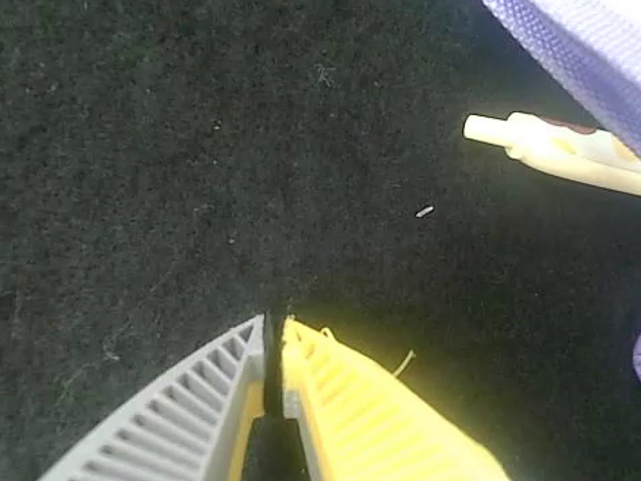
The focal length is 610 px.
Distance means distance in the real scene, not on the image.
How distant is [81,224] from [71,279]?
13mm

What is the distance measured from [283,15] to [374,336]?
8.3cm

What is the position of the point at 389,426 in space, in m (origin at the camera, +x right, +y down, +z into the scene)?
(0.011, 0.029, 0.097)

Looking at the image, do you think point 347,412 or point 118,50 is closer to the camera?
point 347,412

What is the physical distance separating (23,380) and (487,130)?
0.124m

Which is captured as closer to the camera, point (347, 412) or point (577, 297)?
point (347, 412)

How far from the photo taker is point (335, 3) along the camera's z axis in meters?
0.154

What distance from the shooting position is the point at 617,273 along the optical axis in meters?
0.147

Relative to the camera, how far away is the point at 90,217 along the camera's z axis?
5.84 inches

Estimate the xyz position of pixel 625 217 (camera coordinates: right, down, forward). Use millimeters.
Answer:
(74, -6, 149)

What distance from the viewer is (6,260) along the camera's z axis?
0.482 ft

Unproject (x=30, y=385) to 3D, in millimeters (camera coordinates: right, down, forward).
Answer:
(-66, 33, 144)

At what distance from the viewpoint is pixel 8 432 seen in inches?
5.62

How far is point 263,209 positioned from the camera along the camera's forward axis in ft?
0.488

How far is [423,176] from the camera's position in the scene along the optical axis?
0.491ft

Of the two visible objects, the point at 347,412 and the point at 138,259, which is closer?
the point at 347,412

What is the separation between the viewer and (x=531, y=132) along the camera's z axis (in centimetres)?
14.8

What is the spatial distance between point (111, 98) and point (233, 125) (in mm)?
30

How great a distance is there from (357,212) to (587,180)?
5.6 centimetres

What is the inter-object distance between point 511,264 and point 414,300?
0.083 feet

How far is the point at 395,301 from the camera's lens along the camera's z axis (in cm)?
14.6
